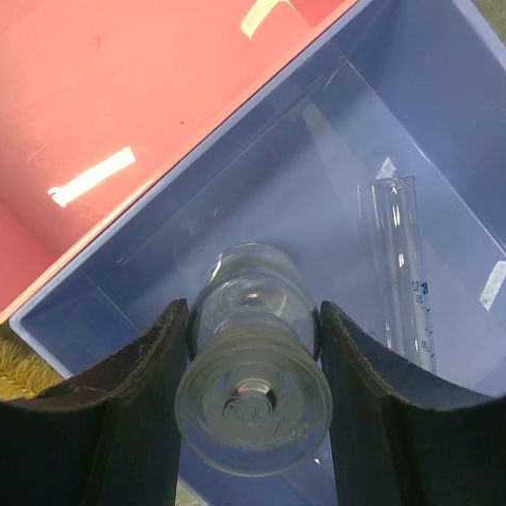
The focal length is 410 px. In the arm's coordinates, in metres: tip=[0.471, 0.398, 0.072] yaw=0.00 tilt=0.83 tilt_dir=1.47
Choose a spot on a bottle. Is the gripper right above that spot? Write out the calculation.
Bottle: at (254, 395)
Going straight down, the gripper lands at: (257, 311)
Error right in the picture ~ -0.006 m
Error up in the picture ~ -0.012 m
Picture right, in the arm's axes = (cos(yaw), sin(yaw)) = (cos(0.00), sin(0.00)) = (1.000, 0.000)
Picture up, in the arm's axes = (-sin(yaw), cos(yaw)) = (0.000, 1.000)
Move = error right * picture right + error up * picture up = -0.006 * (1.000, 0.000) + (-0.012) * (0.000, 1.000) = (-0.006, -0.012) m
Goal = tip + move = (0.471, 0.398) + (-0.006, -0.012) = (0.465, 0.386) m
Length of the move = sqrt((-0.006)**2 + (-0.012)**2) = 0.013 m
Lined up (within 0.02 m)? 0.013 < 0.02, so yes
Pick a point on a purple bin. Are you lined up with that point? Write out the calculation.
Purple bin: at (475, 137)
Going straight down, the gripper lands at: (257, 311)
Error right in the picture ~ 0.086 m
Error up in the picture ~ 0.065 m
Picture right, in the arm's axes = (cos(yaw), sin(yaw)) = (cos(0.00), sin(0.00)) = (1.000, 0.000)
Picture up, in the arm's axes = (-sin(yaw), cos(yaw)) = (0.000, 1.000)
Move = error right * picture right + error up * picture up = 0.086 * (1.000, 0.000) + 0.065 * (0.000, 1.000) = (0.086, 0.065) m
Goal = tip + move = (0.471, 0.398) + (0.086, 0.065) = (0.557, 0.463) m
Length of the move = sqrt(0.086**2 + 0.065**2) = 0.108 m
Lined up (within 0.02 m)? 0.108 >= 0.02, so no
